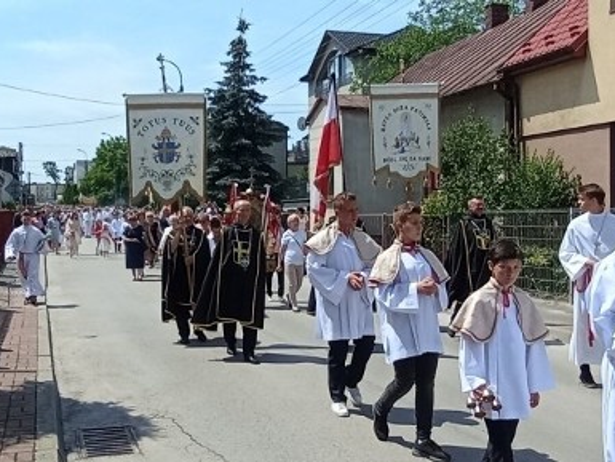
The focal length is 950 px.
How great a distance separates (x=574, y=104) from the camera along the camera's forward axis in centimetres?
1947

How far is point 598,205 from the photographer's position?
362 inches

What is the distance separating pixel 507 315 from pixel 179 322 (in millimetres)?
7388

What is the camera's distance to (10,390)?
8.78 meters

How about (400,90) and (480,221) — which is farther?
(400,90)

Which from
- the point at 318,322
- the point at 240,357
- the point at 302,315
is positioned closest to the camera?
the point at 318,322

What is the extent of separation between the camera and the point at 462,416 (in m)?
8.12

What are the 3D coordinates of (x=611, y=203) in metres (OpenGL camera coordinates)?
(5.80, 0.52, -18.55)

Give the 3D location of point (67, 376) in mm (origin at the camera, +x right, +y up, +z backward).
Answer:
(-2610, -1584, -10304)

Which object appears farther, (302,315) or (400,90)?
(400,90)

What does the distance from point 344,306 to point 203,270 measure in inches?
183

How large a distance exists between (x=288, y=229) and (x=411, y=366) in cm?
1053

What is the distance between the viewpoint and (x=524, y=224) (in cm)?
1769

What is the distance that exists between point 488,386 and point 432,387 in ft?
3.95

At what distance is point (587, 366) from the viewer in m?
9.45

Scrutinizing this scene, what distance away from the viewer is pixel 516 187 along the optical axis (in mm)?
19306

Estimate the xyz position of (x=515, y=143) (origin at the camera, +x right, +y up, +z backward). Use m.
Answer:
(4.69, 1.99, -21.83)

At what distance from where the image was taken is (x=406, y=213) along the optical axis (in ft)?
22.7

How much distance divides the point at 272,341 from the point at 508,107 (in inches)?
456

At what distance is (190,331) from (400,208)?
6.89 meters

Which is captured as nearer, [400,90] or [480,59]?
[400,90]

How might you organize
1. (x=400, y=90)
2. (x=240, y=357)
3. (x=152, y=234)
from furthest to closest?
(x=152, y=234), (x=400, y=90), (x=240, y=357)

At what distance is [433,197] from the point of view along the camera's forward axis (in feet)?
69.7
